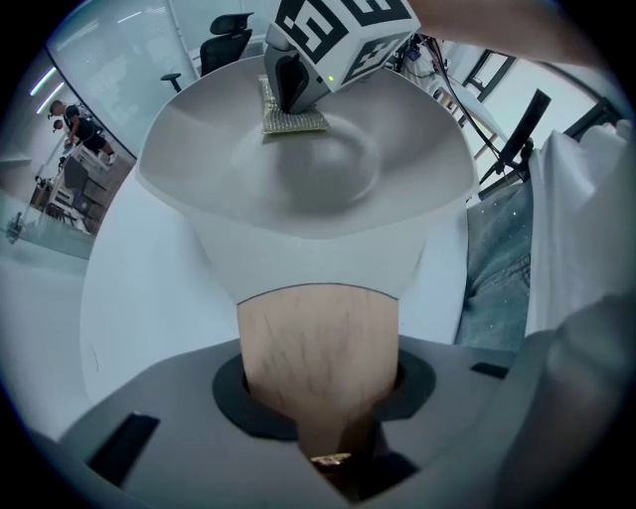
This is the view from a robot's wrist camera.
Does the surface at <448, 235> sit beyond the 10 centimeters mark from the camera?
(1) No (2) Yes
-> 2
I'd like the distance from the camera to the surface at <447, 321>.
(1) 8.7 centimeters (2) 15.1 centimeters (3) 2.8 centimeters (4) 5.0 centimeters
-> 2
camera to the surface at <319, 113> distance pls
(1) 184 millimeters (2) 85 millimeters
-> 1
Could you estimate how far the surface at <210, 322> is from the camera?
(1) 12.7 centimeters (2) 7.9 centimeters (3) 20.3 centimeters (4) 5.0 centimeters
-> 1
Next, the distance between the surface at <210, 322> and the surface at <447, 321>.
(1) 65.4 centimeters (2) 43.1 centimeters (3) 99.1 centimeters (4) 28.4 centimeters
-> 4
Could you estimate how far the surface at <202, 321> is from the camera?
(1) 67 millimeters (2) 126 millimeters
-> 2
